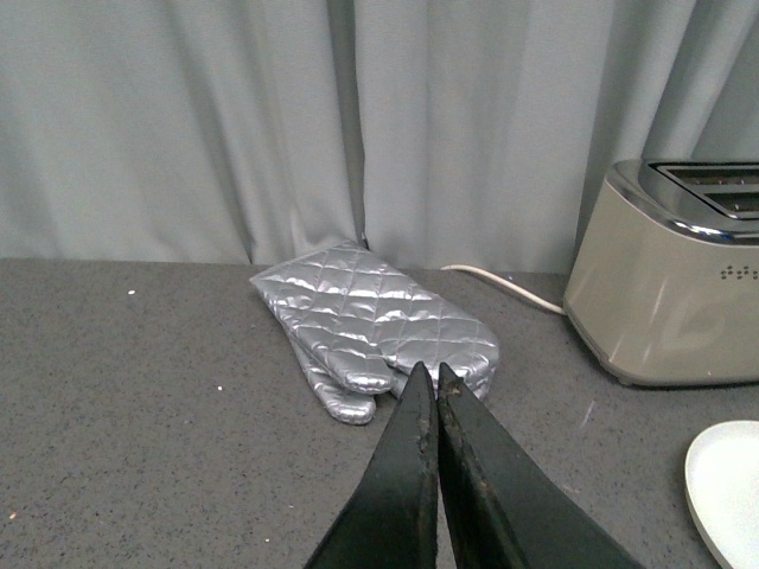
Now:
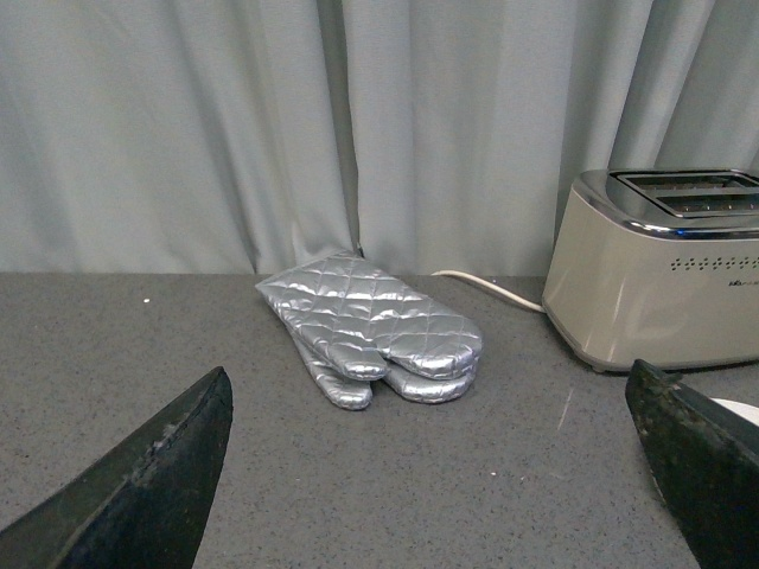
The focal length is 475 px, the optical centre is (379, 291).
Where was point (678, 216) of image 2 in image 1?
[731, 216]
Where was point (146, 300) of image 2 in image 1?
[131, 292]
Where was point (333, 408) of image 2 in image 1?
[333, 422]
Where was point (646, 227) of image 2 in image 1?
[693, 228]
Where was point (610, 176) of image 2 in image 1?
[648, 166]
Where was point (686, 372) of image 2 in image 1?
[721, 388]
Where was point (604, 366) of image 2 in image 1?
[632, 380]
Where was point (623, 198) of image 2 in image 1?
[664, 193]
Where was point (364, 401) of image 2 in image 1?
[367, 415]
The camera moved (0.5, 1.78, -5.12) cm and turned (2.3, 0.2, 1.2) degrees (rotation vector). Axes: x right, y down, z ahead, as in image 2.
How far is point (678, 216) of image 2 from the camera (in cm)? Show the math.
Same point in image 1: (731, 216)
Lens distortion: small
With the camera's turn undone = (731, 216) rotated by (-2.3, -0.2, -1.2) degrees = (725, 228)
Disparity in x = 725 - 678 = 47 px
Pixels from centre = 725 - 379 = 346 px
Depth = (focal length * move right - pixels from centre * move ahead) / disparity = (475 * 0.5 - 346 * (-5.12)) / 47 = (237.5 - (-1771.52)) / 47 = 2009.02 / 47 = 42.7 cm
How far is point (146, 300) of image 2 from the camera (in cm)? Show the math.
Same point in image 1: (131, 292)
Lens distortion: small
With the camera's turn undone = (131, 292) rotated by (-2.3, -0.2, -1.2) degrees = (129, 316)
Disparity in x = 129 - 146 = -17 px
Pixels from centre = 129 - 379 = -250 px
Depth = (focal length * move right - pixels from centre * move ahead) / disparity = (475 * 0.5 - (-250) * (-5.12)) / (-17) = (237.5 - 1280) / (-17) = -1042.5 / (-17) = 61.3 cm
